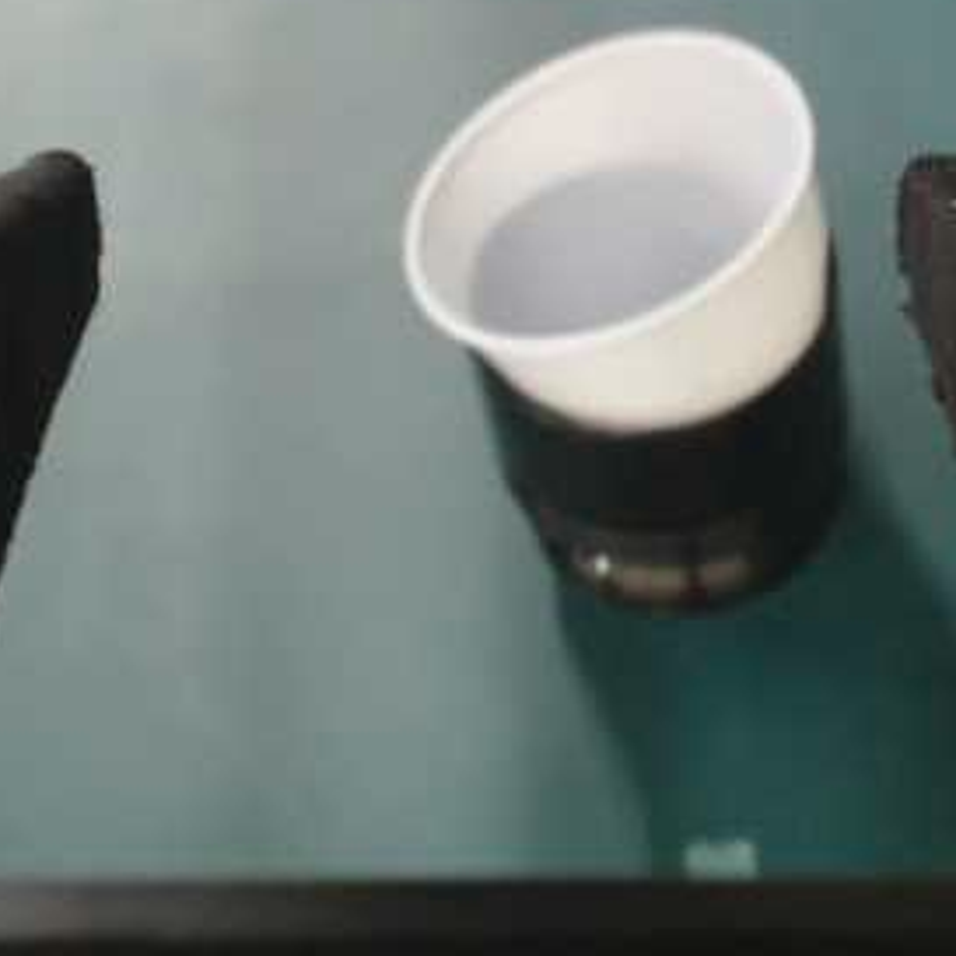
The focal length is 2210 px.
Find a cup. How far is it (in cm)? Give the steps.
Pixel: (621, 222)
Opposite edges: (590, 46), (663, 608)
Span in pixels = sqrt((663 - 590)^2 + (608 - 46)^2) = 567 px
Actual span ≈ 11.1 cm
Depth = focal length * actual span / span in pixels = 2210 * 11.1 / 567 = 43.3 cm
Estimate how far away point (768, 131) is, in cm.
40.8
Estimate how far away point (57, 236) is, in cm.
11.8
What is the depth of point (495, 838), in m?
0.409
